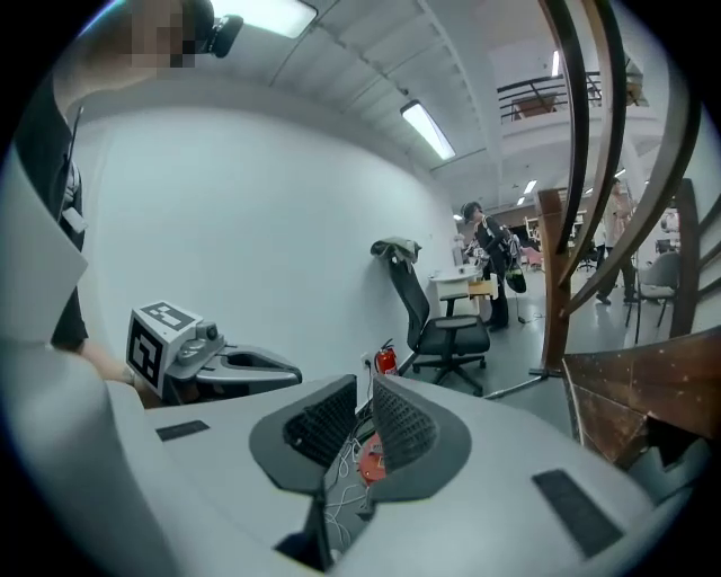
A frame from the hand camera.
**Question:** How far from the camera would you say the spot at (450, 265) is? [m] A rough figure will do. Tell me briefly.
**Answer:** The spot at (450, 265) appears at a camera distance of 2.9 m.

**Question:** How far from the camera would you say the spot at (430, 370) is? [m] A rough figure will do. Tell me briefly.
**Answer:** The spot at (430, 370) appears at a camera distance of 1.5 m.

**Question:** How far from the camera would you say the spot at (331, 301) is? [m] A rough figure will do. Tell me briefly.
**Answer:** The spot at (331, 301) appears at a camera distance of 1.1 m.

**Question:** How far from the camera would you say the spot at (367, 196) is? [m] A rough figure will do. Tell me briefly.
**Answer:** The spot at (367, 196) appears at a camera distance of 1.4 m.

**Question:** How far from the camera would you say the spot at (480, 157) is? [m] A rough figure will do. Tell me briefly.
**Answer:** The spot at (480, 157) appears at a camera distance of 2.2 m.

